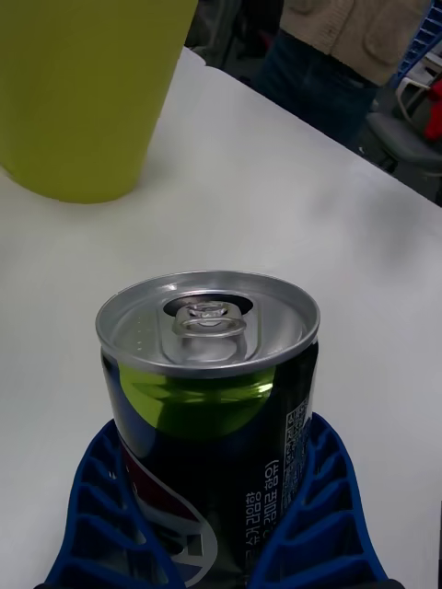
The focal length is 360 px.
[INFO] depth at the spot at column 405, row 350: 16.7 inches
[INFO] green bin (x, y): column 87, row 93
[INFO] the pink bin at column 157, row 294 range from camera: no pink bin in this image
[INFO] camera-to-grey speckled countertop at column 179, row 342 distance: no grey speckled countertop visible
